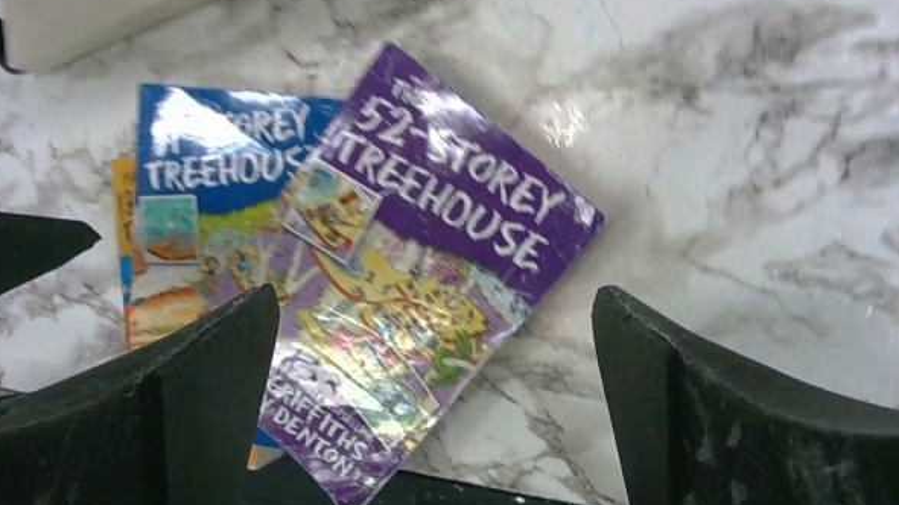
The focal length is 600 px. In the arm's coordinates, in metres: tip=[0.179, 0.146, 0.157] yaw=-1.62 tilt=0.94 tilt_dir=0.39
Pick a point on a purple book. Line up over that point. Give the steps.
Purple book: pixel (419, 239)
Where the gripper would land: (603, 253)
Error right in the image ≈ -0.076 m
Error up in the image ≈ 0.007 m
Image right, in the arm's axes = (cos(yaw), sin(yaw)) = (cos(-1.62), sin(-1.62)) = (-0.049, -0.999)
Image up, in the arm's axes = (-sin(yaw), cos(yaw)) = (0.999, -0.049)
Move = error right · image right + error up · image up = -0.076 · (-0.049, -0.999) + 0.007 · (0.999, -0.049) = (0.011, 0.076) m
Target = tip + move = (0.179, 0.146) + (0.011, 0.076) = (0.190, 0.222) m
Length of the move = √(0.011² + 0.076²) = 0.077 m
Lined up before moving (within 0.02 m)? 0.077 ≥ 0.02, so no
